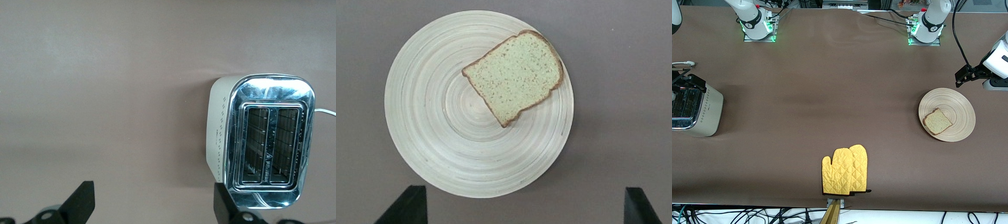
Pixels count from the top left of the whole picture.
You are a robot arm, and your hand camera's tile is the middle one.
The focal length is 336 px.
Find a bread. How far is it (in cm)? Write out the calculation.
Location: (515, 77)
Opposite edges: (497, 45), (537, 103)
Span in pixels = √((537 − 497)² + (103 − 45)²) = 70 px
Real span ≈ 10.9 cm
Distance from the camera = focal length × real span / span in pixels = 336 × 10.9 / 70 = 52.3 cm
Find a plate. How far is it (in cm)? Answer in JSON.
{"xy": [441, 133], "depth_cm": 55.9}
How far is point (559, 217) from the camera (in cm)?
57.6
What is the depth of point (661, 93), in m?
0.56
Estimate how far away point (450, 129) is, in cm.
56.1
